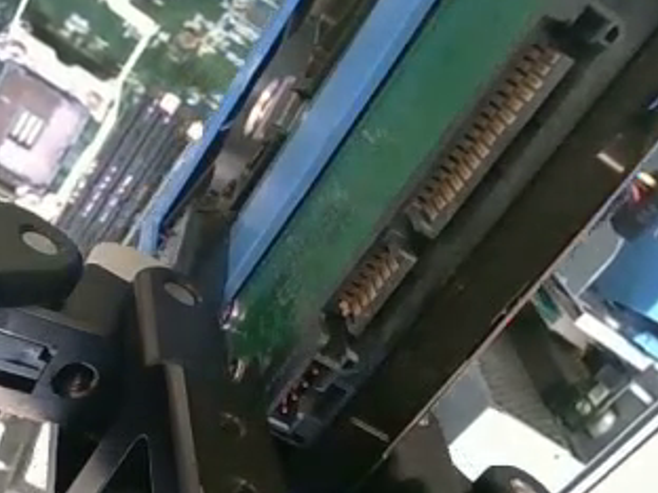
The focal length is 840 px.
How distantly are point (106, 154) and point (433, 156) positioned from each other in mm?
401

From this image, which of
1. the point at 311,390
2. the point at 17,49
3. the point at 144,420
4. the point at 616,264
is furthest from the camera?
the point at 17,49

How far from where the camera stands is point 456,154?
0.340 feet

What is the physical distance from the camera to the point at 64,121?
0.467 m

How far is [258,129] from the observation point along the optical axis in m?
0.164

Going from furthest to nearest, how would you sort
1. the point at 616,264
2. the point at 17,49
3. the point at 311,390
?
1. the point at 17,49
2. the point at 616,264
3. the point at 311,390

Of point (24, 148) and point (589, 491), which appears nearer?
point (589, 491)

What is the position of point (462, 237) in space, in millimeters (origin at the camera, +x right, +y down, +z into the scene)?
(16, -1, 104)

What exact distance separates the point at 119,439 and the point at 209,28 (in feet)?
1.280

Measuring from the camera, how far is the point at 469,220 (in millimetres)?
104

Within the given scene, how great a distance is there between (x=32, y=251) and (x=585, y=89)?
0.068m

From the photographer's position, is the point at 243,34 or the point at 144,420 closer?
the point at 144,420

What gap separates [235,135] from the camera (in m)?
0.173

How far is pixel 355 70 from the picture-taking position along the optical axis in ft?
0.429

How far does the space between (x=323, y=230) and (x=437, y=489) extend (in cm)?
3.9

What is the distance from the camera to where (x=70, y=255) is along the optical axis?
4.19 inches

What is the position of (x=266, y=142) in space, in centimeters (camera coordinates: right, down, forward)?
(-1.2, -1.9, 15.7)

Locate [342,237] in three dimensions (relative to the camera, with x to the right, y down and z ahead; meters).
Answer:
(0.002, -0.001, 0.115)

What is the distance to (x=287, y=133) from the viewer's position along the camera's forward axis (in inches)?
5.87

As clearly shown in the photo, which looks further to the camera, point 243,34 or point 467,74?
point 243,34

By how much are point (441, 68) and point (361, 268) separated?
0.091ft

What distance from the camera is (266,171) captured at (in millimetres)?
149
